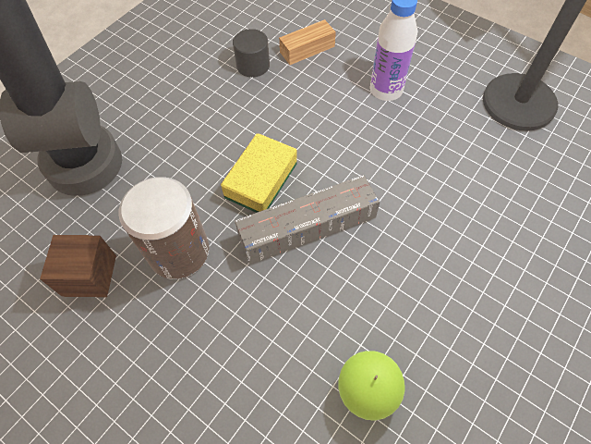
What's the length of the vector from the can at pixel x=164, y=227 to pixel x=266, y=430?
The straight-line distance between the can at pixel x=164, y=227 and pixel x=266, y=430 is 9.0 inches.

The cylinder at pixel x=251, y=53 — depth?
The cylinder at pixel x=251, y=53 sits 26.7 inches from the camera.

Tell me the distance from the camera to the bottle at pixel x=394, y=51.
The bottle at pixel x=394, y=51 lies at roughly 24.2 inches from the camera.

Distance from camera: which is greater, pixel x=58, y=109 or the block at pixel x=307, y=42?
As for pixel x=58, y=109 and the block at pixel x=307, y=42, the farther away is the block at pixel x=307, y=42.

